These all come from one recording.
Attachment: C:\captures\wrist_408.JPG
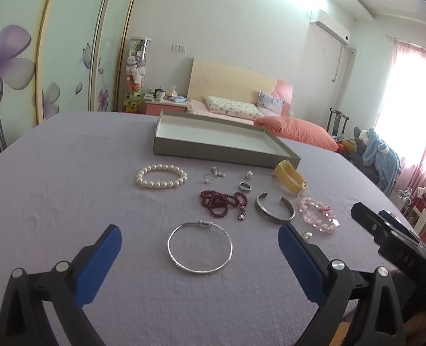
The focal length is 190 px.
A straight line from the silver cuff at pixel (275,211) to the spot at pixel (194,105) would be 78in long.
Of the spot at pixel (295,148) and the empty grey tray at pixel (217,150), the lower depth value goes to the empty grey tray at pixel (217,150).
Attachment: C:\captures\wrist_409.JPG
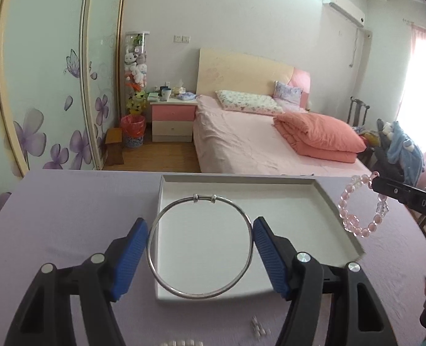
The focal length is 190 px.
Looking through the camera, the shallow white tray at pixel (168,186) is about 13in away.
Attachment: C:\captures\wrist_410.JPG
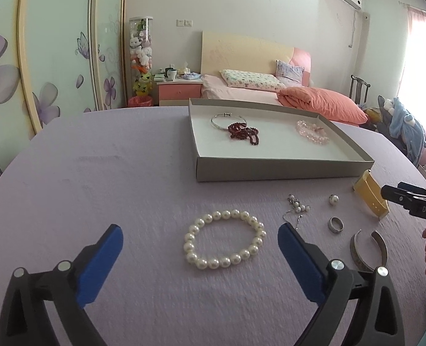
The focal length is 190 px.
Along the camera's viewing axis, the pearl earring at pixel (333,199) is 8in out.
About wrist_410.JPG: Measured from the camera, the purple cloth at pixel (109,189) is 8in away.
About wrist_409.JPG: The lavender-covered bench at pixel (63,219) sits 9in from the camera.
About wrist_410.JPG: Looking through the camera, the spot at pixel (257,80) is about 68in away.
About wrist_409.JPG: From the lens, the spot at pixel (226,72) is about 75in away.
